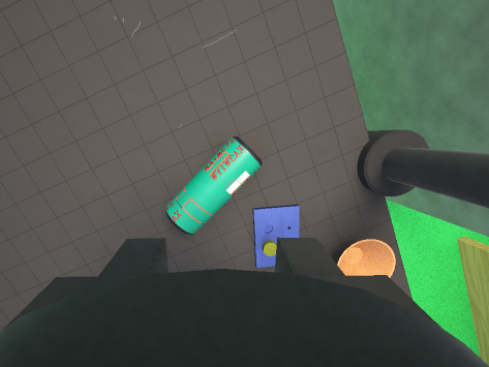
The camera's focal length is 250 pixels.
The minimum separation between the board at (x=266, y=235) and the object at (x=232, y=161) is 0.04 metres.
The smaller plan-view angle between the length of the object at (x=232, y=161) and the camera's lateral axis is 45°.
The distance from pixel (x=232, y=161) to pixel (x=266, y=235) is 0.13 metres.
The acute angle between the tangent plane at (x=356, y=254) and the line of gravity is 89°.
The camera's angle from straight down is 12°.
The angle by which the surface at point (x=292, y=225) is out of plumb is 89°.
